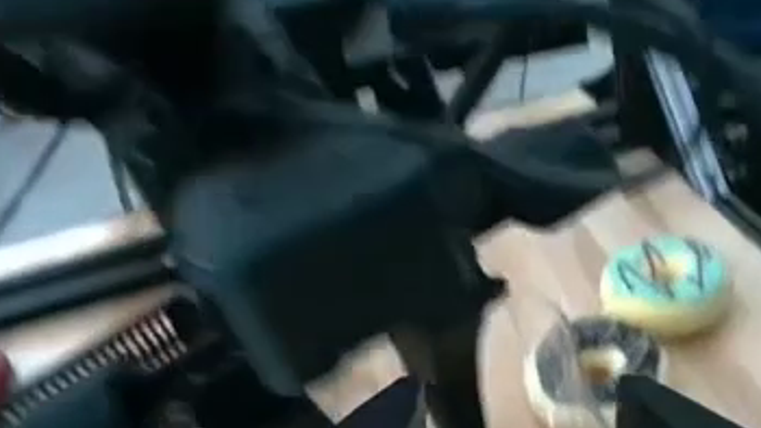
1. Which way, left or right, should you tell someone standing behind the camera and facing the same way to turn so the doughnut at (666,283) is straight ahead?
right
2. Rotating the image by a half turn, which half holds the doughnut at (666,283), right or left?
left
